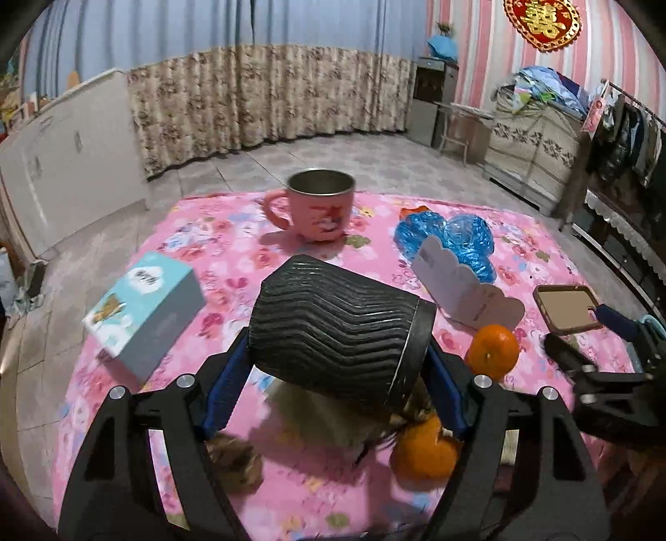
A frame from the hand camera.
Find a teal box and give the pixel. <142, 308>
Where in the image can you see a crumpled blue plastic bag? <450, 241>
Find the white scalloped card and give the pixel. <462, 287>
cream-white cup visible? no
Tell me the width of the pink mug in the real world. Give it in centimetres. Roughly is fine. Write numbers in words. ten centimetres
